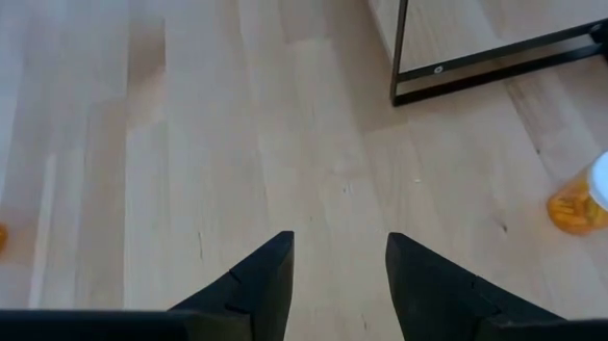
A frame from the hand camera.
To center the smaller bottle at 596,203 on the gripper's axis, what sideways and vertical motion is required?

Right: 17.2 cm, then down: 2.5 cm.

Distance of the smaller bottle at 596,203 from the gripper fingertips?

20.2 cm.

